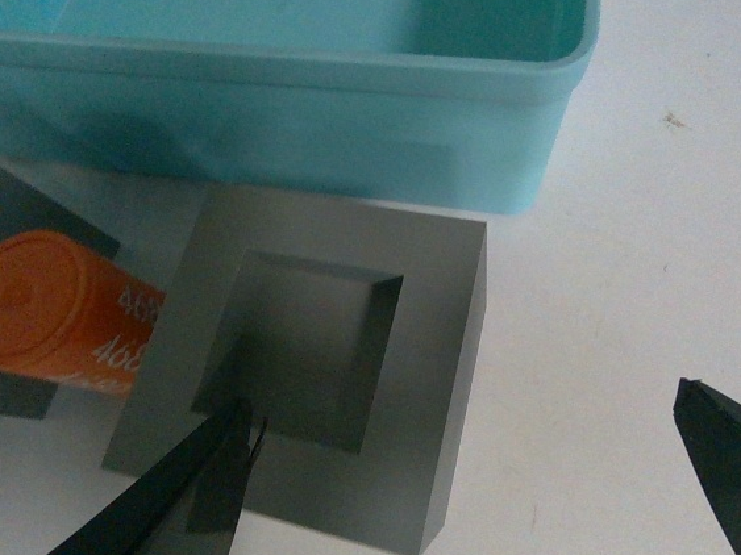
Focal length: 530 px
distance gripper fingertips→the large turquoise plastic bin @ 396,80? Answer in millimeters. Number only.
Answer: 99
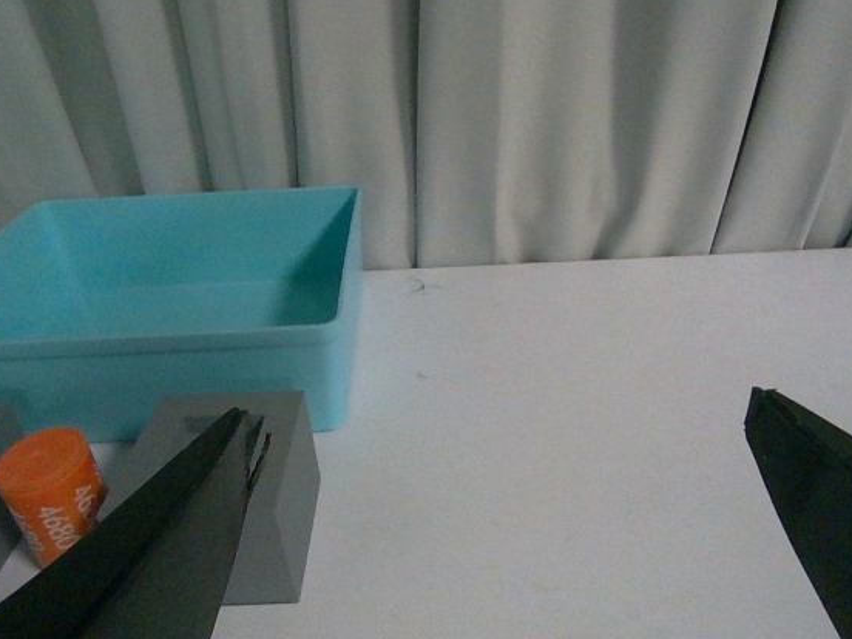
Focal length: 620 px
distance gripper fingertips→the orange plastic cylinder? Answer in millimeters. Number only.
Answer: 317
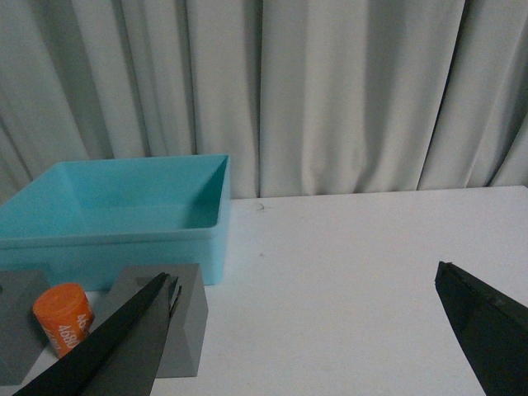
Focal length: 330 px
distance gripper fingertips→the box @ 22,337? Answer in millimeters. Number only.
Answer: 383
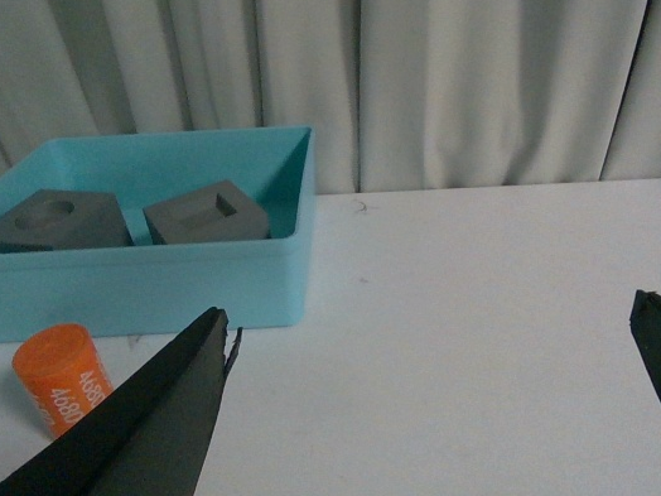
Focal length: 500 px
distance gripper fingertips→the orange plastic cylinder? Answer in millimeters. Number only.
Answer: 316
